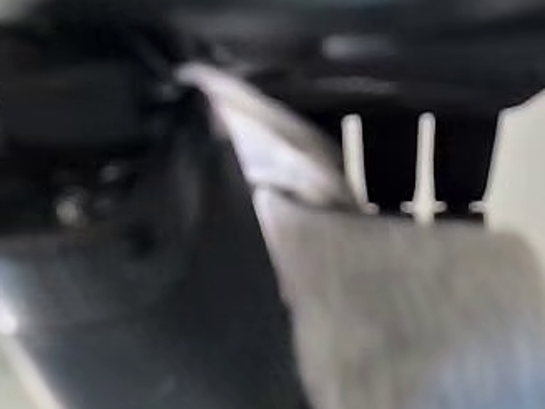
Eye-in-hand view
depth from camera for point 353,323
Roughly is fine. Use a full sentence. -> The estimated depth of point 353,323 from the camera is 10 centimeters.
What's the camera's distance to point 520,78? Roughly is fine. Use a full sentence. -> Point 520,78 is at a depth of 6 centimeters.
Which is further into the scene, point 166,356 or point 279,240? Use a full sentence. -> Of point 166,356 and point 279,240, the more remote from the camera is point 279,240.
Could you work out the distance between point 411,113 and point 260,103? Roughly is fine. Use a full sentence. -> The segment joining point 411,113 and point 260,103 has a length of 3 centimeters.
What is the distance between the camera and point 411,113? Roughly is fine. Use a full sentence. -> Seen from the camera, point 411,113 lies at a depth of 10 centimeters.
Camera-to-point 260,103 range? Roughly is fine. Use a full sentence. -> Relative to the camera, point 260,103 sits at a depth of 11 centimeters.
